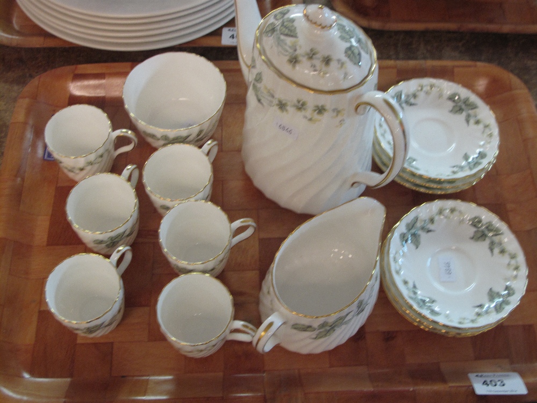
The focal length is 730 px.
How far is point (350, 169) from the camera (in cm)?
56.2
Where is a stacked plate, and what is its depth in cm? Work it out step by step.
Pixel: (452, 268)
Opposite edges: (383, 245), (524, 291)
Apparent size = sqrt((524 - 383)**2 + (291 - 245)**2) = 148 px
Physical size ~ 12.3 cm
Distance = focal length * physical size / apparent size = 730 * 12.3 / 148 = 60.7 cm
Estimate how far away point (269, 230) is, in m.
0.61
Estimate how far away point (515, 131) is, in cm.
67.5
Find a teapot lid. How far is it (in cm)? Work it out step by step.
Pixel: (316, 47)
Opposite edges: (259, 27), (374, 69)
Apparent size = sqrt((374 - 259)**2 + (69 - 27)**2) = 122 px
Physical size ~ 8.6 cm
Distance = focal length * physical size / apparent size = 730 * 8.6 / 122 = 51.5 cm
